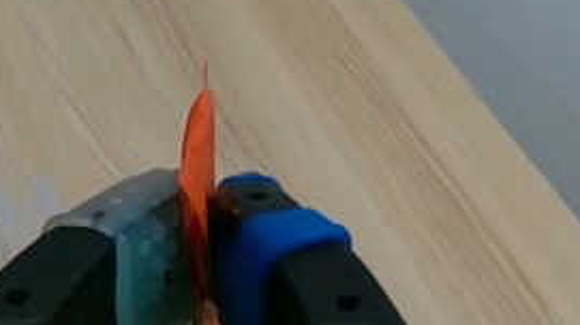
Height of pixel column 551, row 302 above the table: 0.0 centimetres
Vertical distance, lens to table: 40.8 centimetres
